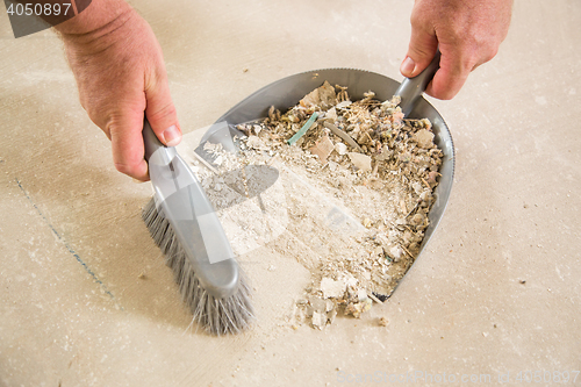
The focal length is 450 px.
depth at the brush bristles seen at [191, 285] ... 36.5 cm.
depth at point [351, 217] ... 40.9 cm.
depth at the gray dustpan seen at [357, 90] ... 46.6 cm.
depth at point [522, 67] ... 56.1 cm.
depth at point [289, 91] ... 45.8 cm.
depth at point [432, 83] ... 43.2 cm.
